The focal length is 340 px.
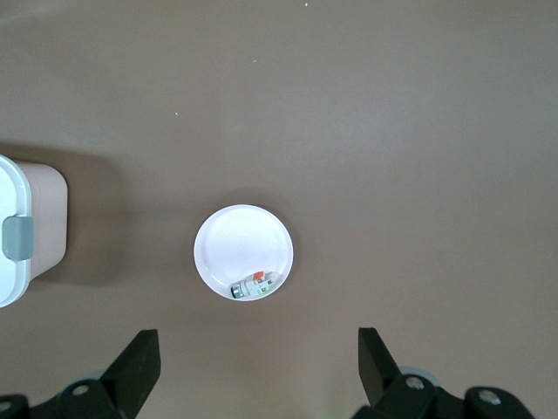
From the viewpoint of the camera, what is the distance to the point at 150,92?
1.966 feet

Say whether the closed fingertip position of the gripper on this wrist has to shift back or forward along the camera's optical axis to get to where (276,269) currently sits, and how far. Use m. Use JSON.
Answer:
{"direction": "forward", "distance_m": 0.473}

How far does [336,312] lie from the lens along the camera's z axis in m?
0.654

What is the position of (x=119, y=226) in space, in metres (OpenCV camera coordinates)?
(-0.308, 0.030, 0.639)

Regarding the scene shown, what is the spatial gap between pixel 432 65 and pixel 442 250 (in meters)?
0.333

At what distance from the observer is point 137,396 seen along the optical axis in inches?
4.98

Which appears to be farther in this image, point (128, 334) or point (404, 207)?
point (128, 334)

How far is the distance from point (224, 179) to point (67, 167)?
0.967 feet

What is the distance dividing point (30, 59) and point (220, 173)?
0.390 m

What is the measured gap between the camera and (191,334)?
669 mm

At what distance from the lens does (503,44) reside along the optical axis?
1.881 ft

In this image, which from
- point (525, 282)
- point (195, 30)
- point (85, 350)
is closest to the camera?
point (195, 30)

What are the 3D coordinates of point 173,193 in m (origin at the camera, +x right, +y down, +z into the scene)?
(-0.199, -0.033, 0.627)

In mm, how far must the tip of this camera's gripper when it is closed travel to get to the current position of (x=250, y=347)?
551

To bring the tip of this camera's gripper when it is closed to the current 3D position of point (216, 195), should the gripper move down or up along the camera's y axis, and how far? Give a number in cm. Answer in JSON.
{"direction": "up", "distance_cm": 8.7}

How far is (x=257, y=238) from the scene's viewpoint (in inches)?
24.86

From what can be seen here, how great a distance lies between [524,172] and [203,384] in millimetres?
739

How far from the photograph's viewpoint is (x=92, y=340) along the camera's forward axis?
67.6 cm

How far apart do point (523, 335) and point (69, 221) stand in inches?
35.69

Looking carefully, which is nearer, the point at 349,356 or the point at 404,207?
the point at 404,207

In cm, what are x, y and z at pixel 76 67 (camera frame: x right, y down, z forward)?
(-36.5, -25.5, 59.6)

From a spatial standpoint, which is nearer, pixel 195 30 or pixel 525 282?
pixel 195 30

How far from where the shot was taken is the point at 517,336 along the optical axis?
654mm

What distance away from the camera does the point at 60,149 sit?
2.029ft

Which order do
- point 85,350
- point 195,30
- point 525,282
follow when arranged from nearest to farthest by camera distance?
point 195,30, point 525,282, point 85,350

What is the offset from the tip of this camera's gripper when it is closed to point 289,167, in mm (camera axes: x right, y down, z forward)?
(27, -139, 451)

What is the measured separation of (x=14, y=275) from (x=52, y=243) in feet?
0.326
